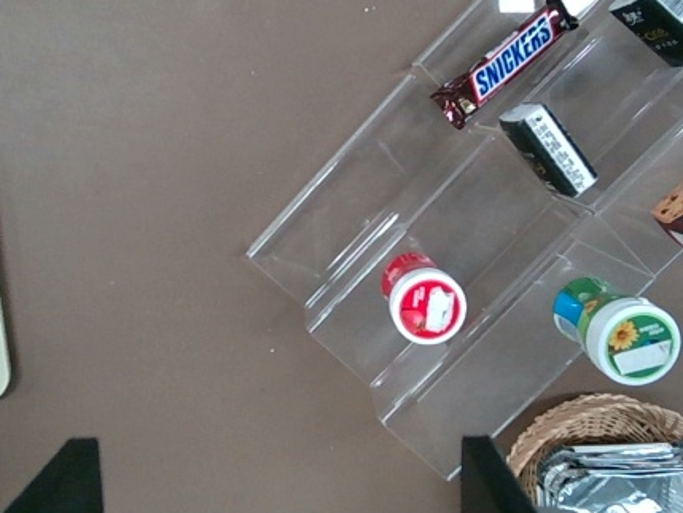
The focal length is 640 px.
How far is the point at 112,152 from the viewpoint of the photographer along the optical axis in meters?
0.591

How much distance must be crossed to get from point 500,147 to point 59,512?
52.9 centimetres

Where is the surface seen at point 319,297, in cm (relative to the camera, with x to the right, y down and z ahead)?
(-2.1, 3.8, 60.8)

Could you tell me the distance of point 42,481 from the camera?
12.0 centimetres

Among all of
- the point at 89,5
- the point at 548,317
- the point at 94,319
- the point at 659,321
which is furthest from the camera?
the point at 94,319

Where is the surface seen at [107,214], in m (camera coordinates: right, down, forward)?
(-0.226, -0.041, 0.603)

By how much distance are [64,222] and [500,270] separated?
0.424 m

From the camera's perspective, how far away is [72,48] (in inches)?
22.46

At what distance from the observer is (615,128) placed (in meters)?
0.583

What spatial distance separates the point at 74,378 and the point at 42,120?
257 mm

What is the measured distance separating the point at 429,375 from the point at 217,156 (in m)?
0.278

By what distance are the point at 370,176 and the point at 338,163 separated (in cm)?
3.2

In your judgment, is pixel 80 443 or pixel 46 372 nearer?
pixel 80 443

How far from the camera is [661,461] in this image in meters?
0.594

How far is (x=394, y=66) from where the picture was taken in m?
0.576

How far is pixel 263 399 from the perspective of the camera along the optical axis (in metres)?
0.642

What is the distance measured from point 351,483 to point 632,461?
26.8 cm

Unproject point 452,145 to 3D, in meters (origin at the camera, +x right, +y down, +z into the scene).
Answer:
(0.104, -0.104, 0.588)

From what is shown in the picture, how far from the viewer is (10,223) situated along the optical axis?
604 millimetres

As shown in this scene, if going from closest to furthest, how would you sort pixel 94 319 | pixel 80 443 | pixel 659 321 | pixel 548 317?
1. pixel 80 443
2. pixel 659 321
3. pixel 548 317
4. pixel 94 319

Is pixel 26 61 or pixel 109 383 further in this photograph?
pixel 109 383

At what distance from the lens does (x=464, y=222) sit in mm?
603

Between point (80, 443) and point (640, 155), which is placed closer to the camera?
point (80, 443)
